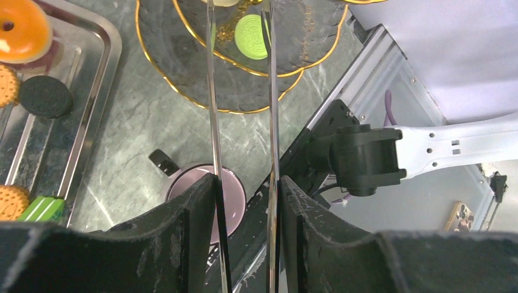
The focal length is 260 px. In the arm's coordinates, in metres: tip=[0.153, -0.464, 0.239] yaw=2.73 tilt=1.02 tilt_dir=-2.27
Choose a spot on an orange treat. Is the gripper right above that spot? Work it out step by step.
Orange treat: pixel (21, 30)
Going straight down, the gripper lands at: (183, 170)
Gap right in the image ≈ -0.168 m
Gap up in the image ≈ 0.140 m
Image right, in the arm's axes = (cos(yaw), sin(yaw)) = (cos(2.73), sin(2.73)) = (-0.916, 0.400)
Image up, in the arm's axes = (-sin(yaw), cos(yaw)) = (-0.400, -0.916)
Move = gap right × image right + gap up × image up = -0.168 × (-0.916, 0.400) + 0.140 × (-0.400, -0.916) = (0.098, -0.195) m
Target = tip + move = (0.153, -0.464) + (0.098, -0.195) = (0.251, -0.659) m
Length of the move = √(0.098² + (-0.195)²) = 0.218 m
Lined up (within 0.02 m)? 0.218 ≥ 0.02, so no
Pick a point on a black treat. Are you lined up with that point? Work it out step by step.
Black treat: pixel (44, 96)
Going straight down, the gripper lands at: (183, 170)
Gap right in the image ≈ -0.153 m
Gap up in the image ≈ 0.080 m
Image right, in the arm's axes = (cos(yaw), sin(yaw)) = (cos(2.73), sin(2.73)) = (-0.916, 0.400)
Image up, in the arm's axes = (-sin(yaw), cos(yaw)) = (-0.400, -0.916)
Move = gap right × image right + gap up × image up = -0.153 × (-0.916, 0.400) + 0.080 × (-0.400, -0.916) = (0.108, -0.134) m
Target = tip + move = (0.153, -0.464) + (0.108, -0.134) = (0.261, -0.598) m
Length of the move = √(0.108² + (-0.134)²) = 0.172 m
Lined up (within 0.02 m)? 0.172 ≥ 0.02, so no
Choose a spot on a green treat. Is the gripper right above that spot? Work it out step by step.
Green treat: pixel (251, 36)
Going straight down, the gripper lands at: (183, 170)
Gap right in the image ≈ 0.045 m
Gap up in the image ≈ 0.137 m
Image right, in the arm's axes = (cos(yaw), sin(yaw)) = (cos(2.73), sin(2.73)) = (-0.916, 0.400)
Image up, in the arm's axes = (-sin(yaw), cos(yaw)) = (-0.400, -0.916)
Move = gap right × image right + gap up × image up = 0.045 × (-0.916, 0.400) + 0.137 × (-0.400, -0.916) = (-0.096, -0.107) m
Target = tip + move = (0.153, -0.464) + (-0.096, -0.107) = (0.057, -0.571) m
Length of the move = √((-0.096)² + (-0.107)²) = 0.144 m
Lined up (within 0.02 m)? 0.144 ≥ 0.02, so no
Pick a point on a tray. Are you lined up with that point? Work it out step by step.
Tray: pixel (91, 122)
Going straight down, the gripper lands at: (183, 170)
Gap right in the image ≈ -0.109 m
Gap up in the image ≈ 0.056 m
Image right, in the arm's axes = (cos(yaw), sin(yaw)) = (cos(2.73), sin(2.73)) = (-0.916, 0.400)
Image up, in the arm's axes = (-sin(yaw), cos(yaw)) = (-0.400, -0.916)
Move = gap right × image right + gap up × image up = -0.109 × (-0.916, 0.400) + 0.056 × (-0.400, -0.916) = (0.077, -0.095) m
Target = tip + move = (0.153, -0.464) + (0.077, -0.095) = (0.230, -0.559) m
Length of the move = √(0.077² + (-0.095)²) = 0.122 m
Lined up (within 0.02 m)? 0.122 ≥ 0.02, so no
